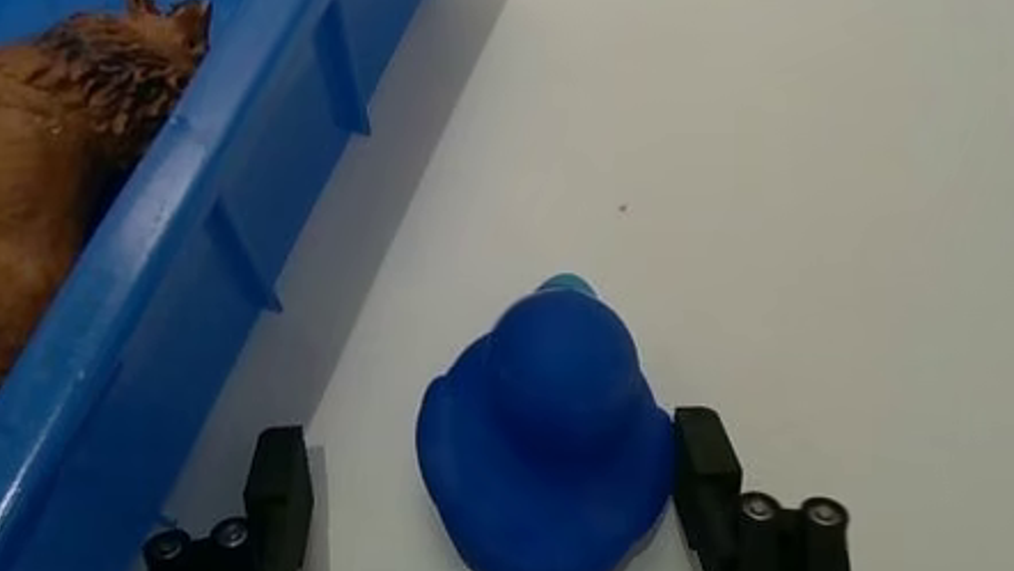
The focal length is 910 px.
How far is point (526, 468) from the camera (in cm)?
15.8
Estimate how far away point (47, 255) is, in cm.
17.5
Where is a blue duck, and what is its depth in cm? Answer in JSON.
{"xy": [551, 393], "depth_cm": 14.9}
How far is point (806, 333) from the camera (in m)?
0.196
